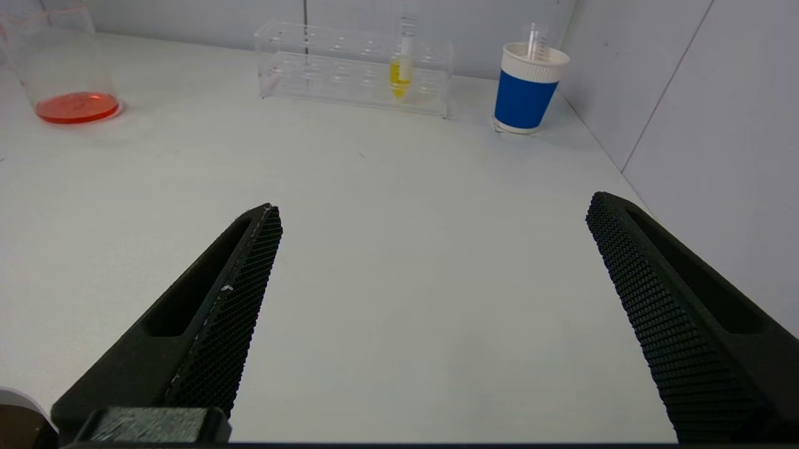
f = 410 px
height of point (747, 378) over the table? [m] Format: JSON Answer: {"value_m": 0.159}
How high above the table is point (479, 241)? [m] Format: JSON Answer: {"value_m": 0.000}
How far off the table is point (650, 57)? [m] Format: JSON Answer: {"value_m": 0.113}
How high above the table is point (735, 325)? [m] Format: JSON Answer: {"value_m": 0.155}
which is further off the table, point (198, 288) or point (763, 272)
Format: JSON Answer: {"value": "point (198, 288)"}
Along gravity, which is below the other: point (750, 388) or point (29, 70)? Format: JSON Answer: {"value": "point (29, 70)"}
